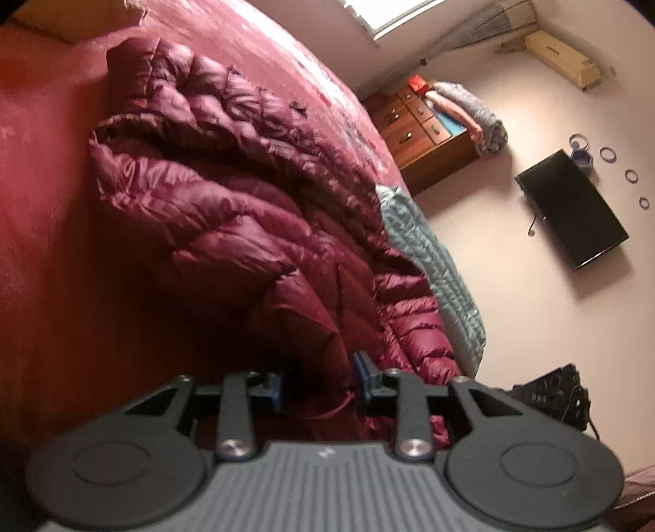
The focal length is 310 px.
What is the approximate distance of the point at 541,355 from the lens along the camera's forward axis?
120.6 cm

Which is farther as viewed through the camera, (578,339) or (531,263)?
(531,263)

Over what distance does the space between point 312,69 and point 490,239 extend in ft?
4.243

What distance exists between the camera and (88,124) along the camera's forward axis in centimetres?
17.5

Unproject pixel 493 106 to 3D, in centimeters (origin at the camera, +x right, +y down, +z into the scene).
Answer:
(123.5, -133.2, 171.6)

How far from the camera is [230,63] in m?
0.431

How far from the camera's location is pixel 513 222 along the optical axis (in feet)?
4.879

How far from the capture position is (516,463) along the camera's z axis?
0.165 ft

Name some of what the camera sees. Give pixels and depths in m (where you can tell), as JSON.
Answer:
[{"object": "wall television", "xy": [573, 209], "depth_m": 1.168}, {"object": "grey quilted garment", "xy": [434, 262], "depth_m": 0.596}, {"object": "wooden dresser", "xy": [426, 131], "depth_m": 1.750}, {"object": "red bed cover", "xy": [37, 229]}]

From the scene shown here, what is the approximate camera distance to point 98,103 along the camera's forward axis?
189 mm

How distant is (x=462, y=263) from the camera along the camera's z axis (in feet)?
5.412

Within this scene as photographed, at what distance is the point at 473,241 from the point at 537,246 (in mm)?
397

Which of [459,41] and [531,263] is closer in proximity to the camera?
[531,263]

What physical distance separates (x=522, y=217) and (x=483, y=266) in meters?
0.379

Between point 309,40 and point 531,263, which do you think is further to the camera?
point 309,40

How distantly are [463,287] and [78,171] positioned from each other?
0.720m

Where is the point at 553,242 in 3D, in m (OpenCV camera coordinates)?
(1.217, -0.242, 1.300)

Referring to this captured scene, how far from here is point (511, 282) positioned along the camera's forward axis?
1421 mm
